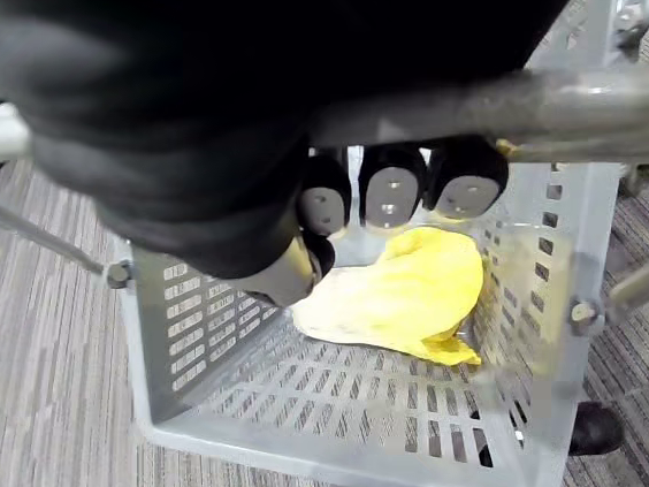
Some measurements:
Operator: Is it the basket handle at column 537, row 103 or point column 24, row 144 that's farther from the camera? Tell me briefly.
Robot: Looks like point column 24, row 144.
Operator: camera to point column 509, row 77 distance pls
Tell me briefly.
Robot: 0.066 metres, roughly.
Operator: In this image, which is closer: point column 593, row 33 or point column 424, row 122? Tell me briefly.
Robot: Point column 424, row 122, by the look of it.
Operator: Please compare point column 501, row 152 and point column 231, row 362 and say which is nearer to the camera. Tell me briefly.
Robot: Point column 501, row 152 is the nearer one.
